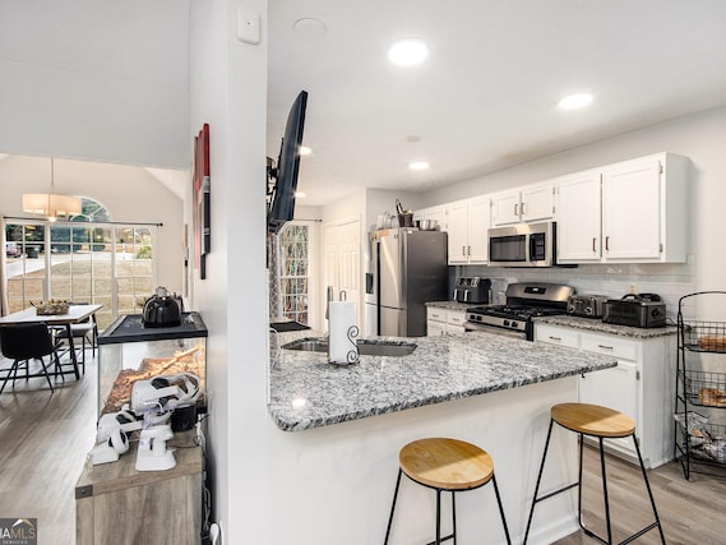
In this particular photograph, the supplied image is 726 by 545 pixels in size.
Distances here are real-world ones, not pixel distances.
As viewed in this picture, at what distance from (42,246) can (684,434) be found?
8291 mm

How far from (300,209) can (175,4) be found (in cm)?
449

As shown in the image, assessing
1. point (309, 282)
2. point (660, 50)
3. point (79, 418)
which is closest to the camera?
point (660, 50)

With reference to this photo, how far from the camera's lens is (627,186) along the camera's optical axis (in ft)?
9.36

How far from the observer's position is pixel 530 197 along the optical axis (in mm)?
3626

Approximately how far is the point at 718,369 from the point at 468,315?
6.05 ft

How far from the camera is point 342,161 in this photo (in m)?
3.99

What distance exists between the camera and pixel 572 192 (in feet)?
10.6

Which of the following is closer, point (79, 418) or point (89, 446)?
point (89, 446)

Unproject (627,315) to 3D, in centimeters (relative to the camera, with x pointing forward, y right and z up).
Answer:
(282, 189, -31)

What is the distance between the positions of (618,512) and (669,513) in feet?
0.85

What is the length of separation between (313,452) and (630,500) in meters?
2.00

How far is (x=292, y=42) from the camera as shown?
1.90 m

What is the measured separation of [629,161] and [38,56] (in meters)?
4.09

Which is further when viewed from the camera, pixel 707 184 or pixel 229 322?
pixel 707 184

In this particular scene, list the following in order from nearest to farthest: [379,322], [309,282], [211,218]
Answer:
[211,218]
[379,322]
[309,282]

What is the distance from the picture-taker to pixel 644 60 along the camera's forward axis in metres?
2.05

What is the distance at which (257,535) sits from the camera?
4.07ft

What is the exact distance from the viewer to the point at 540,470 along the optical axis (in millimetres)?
1730

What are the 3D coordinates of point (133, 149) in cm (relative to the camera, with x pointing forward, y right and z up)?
(296, -172, 91)

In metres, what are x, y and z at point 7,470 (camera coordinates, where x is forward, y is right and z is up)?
(2.57, -2.30, -1.28)

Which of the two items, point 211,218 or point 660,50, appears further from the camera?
point 660,50

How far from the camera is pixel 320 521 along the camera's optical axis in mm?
1341
